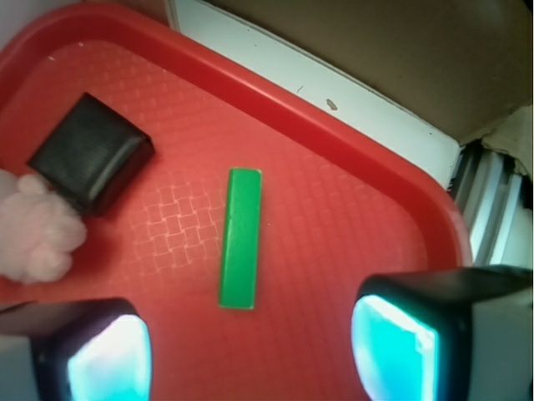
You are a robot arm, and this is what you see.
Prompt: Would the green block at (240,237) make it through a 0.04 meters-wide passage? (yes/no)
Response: yes

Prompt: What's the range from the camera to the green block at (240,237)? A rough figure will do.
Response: Around 13 centimeters.

